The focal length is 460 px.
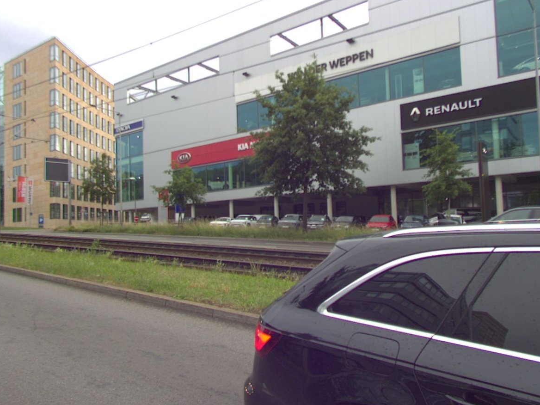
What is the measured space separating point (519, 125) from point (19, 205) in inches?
2911

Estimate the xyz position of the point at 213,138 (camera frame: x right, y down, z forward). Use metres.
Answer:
(-6.06, -6.72, 49.74)

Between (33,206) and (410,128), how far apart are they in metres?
61.6

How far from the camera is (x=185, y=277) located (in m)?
9.12

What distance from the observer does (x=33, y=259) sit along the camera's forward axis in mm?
12670

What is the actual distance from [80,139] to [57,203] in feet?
46.7

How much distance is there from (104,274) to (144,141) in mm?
50092

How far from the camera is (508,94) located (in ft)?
104

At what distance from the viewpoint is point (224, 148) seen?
48431mm

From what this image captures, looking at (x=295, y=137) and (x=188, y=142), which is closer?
(x=295, y=137)

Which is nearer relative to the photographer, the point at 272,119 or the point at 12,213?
the point at 272,119

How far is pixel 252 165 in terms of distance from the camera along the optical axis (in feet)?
100

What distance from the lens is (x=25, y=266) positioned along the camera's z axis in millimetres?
11352

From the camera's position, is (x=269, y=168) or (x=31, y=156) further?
(x=31, y=156)

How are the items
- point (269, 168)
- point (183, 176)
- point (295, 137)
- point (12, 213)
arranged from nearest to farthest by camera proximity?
1. point (269, 168)
2. point (295, 137)
3. point (183, 176)
4. point (12, 213)

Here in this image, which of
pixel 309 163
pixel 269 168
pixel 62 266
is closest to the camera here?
pixel 62 266

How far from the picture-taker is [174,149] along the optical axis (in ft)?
177

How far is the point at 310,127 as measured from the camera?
27.8m

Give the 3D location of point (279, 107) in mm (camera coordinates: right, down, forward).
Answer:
(677, -6276, 31279)

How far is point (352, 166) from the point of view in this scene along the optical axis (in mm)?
32507

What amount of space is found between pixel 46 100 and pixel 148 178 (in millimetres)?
28043

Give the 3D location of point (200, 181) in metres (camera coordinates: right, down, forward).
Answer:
(-5.54, -1.68, 36.94)

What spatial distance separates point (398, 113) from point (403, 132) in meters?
1.59
